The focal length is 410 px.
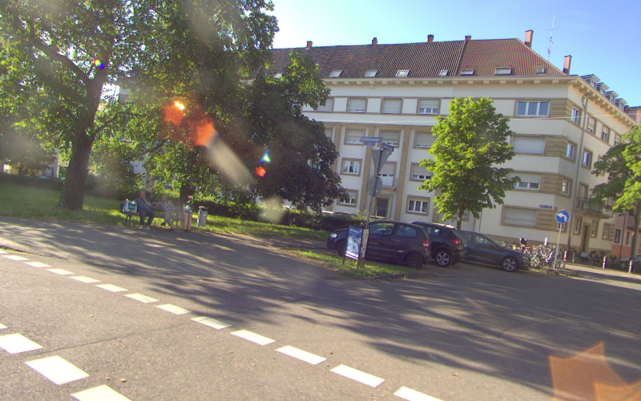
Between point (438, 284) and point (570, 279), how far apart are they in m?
10.2

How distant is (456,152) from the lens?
25659 millimetres

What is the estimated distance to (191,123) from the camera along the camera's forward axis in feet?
59.2

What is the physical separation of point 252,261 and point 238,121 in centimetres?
1086

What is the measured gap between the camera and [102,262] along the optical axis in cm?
820

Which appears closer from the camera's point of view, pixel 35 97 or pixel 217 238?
pixel 217 238

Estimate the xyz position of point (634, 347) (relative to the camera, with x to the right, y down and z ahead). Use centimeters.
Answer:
(515, 231, 660)

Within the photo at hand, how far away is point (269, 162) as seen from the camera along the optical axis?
58.9 feet

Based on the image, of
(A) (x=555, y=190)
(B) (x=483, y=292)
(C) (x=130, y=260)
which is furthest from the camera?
(A) (x=555, y=190)

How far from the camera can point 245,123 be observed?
19450mm

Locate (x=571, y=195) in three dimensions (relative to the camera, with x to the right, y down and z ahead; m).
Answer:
(22.83, -0.45, 36.96)

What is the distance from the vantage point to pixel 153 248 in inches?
403

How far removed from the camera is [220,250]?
451 inches

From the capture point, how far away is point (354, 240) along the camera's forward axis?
11936 millimetres

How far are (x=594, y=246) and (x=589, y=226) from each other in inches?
98.3

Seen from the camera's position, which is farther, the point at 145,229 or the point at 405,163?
the point at 405,163

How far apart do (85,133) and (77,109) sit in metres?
1.57

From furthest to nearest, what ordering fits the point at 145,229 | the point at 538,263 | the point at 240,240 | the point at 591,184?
the point at 591,184, the point at 538,263, the point at 240,240, the point at 145,229

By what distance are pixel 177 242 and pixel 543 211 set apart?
33.1 metres

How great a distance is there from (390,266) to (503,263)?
7.51m

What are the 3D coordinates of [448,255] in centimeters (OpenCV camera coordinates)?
(499, 208, 1575)

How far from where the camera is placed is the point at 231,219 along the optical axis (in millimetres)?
27581

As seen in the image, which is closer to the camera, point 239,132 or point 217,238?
point 217,238
